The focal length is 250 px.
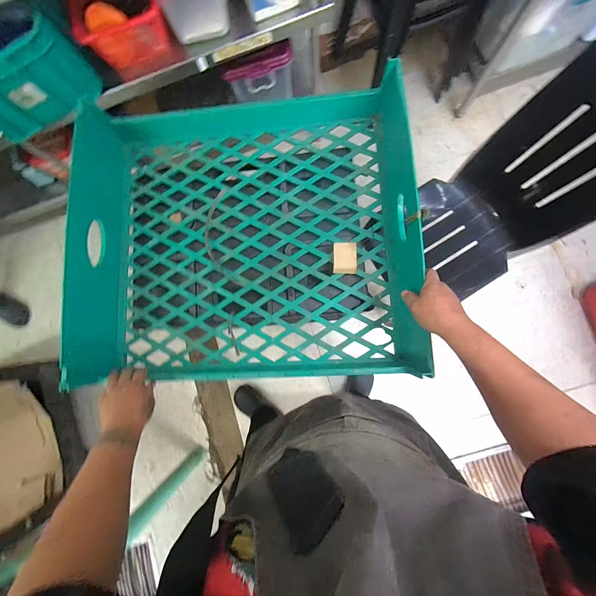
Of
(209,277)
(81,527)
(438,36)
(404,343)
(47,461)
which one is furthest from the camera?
(438,36)

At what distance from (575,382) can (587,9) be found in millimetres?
1441

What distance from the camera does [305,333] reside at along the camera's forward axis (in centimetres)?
60.3

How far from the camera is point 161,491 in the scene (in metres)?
0.861

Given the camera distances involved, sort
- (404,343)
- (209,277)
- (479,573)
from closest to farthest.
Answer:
(479,573)
(404,343)
(209,277)

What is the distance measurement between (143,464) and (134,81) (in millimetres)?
1543

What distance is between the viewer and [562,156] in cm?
61.6

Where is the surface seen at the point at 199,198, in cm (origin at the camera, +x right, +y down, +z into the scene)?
(-26.3, -26.6, 67.2)

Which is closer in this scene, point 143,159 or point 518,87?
point 143,159

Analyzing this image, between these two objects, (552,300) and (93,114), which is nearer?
(93,114)

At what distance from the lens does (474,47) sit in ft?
3.363

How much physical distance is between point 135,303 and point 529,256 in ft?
5.217

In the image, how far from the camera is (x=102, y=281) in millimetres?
609

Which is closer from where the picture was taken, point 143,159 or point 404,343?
point 404,343

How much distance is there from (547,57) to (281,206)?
1432mm

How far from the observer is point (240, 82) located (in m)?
0.967

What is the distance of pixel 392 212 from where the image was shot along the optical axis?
58.8 cm

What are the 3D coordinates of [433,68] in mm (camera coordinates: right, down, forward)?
(656, -1111, 1219)

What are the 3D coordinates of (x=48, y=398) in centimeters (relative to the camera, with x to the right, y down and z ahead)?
(-102.1, 41.0, 102.7)

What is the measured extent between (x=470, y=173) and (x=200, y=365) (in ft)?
3.202

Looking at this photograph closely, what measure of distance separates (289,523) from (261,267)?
1.666ft

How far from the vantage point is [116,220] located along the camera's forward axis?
2.147 ft

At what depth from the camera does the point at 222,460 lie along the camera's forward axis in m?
1.155
